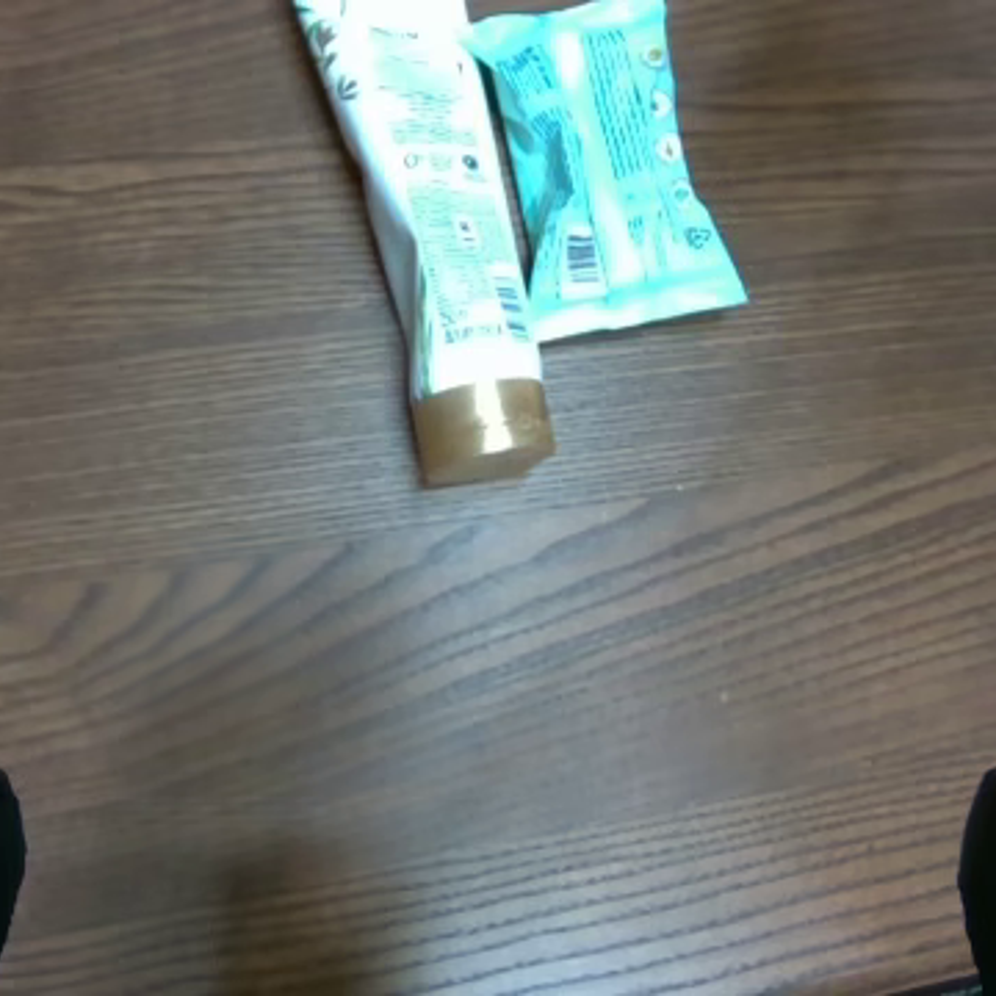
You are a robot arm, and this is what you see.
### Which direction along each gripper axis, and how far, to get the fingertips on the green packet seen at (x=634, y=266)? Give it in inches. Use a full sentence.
Using the gripper's own axes, the move from the fingertips to the green packet is 2 inches to the right, 0 inches up and 11 inches forward.

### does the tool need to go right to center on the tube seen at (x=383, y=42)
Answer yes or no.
No

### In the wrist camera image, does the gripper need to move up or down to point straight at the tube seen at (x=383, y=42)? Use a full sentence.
In the wrist camera frame, the gripper points at the tube seen at (x=383, y=42) by going up.

